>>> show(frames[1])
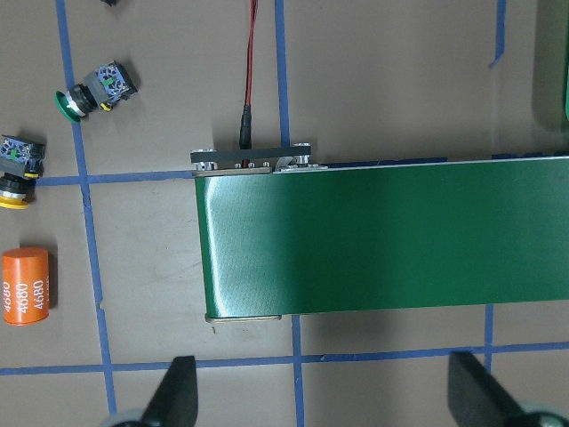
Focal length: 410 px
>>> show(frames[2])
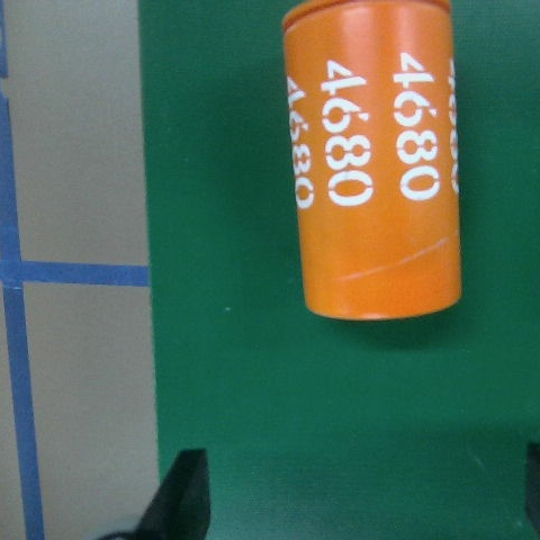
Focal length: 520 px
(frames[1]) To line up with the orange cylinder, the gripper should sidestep left.
